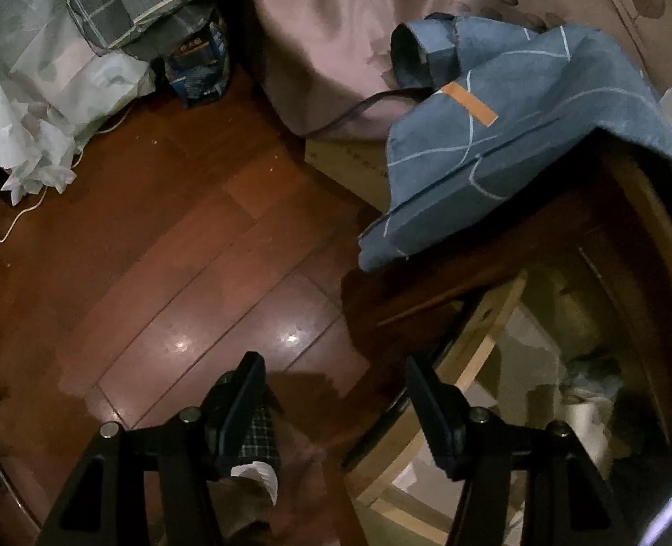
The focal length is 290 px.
camera to the glossy red-brown wood floor @ (158, 283) distance pls
Round it.
Answer: Looks like 47 centimeters.
What's the 3D distance the glossy red-brown wood floor @ (158, 283) to pixel (410, 190)? Round it.
Answer: Straight line: 46 centimeters.
How far is pixel (135, 411) to pixel (476, 314)? Round it.
Answer: roughly 55 centimeters
Pixel (123, 356) — depth? Round it.
Answer: It's roughly 42 centimeters from the lens.
How far is pixel (394, 181) from me, looking through this camera? Round it.
Answer: It's roughly 35 centimeters from the lens.
